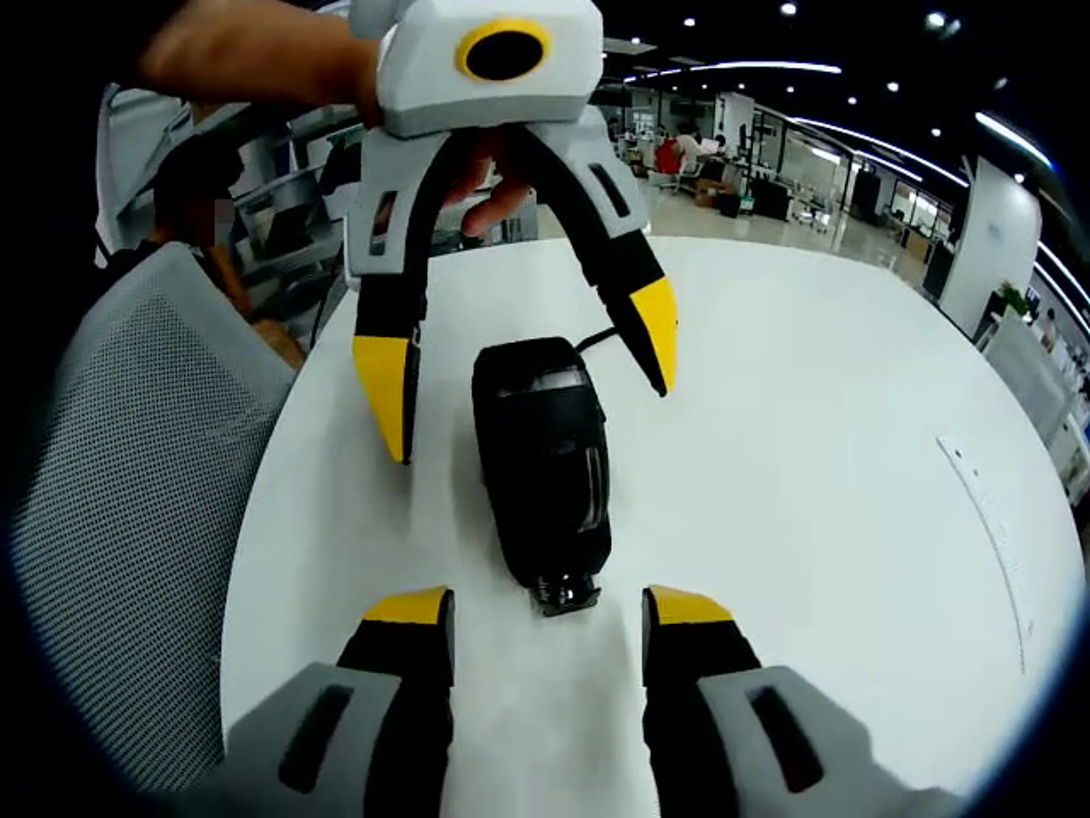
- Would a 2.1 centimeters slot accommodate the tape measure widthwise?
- no
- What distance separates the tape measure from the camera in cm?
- ~11.1 centimeters
